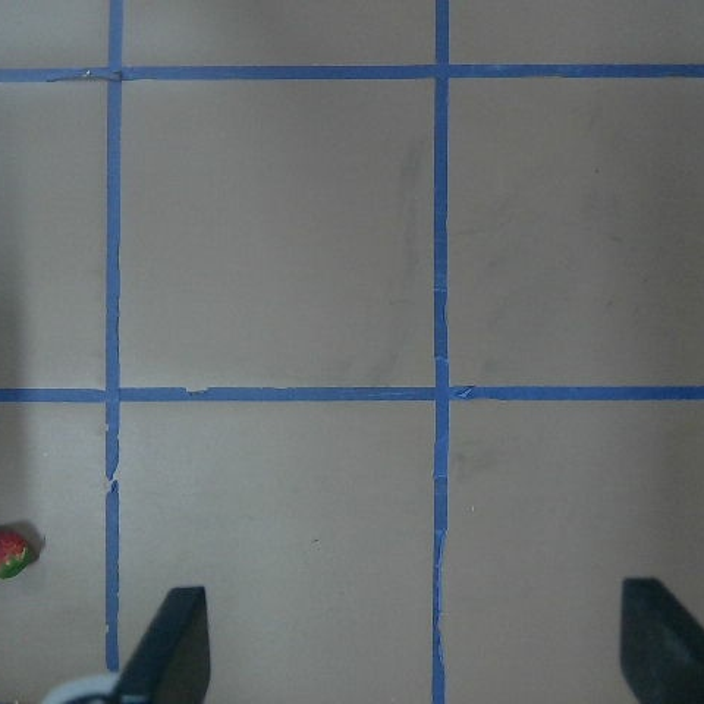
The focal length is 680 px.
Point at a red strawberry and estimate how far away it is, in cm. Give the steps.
Pixel: (6, 553)
Endpoints: (7, 530), (7, 577)
Size in pixels = 577 − 530 = 47 px
True size ≈ 3.3 cm
Depth = focal length × true size ÷ size in pixels = 680 × 3.3 ÷ 47 = 47.7 cm
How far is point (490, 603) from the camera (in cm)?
50.3
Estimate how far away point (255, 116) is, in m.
0.501
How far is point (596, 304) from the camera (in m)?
0.501
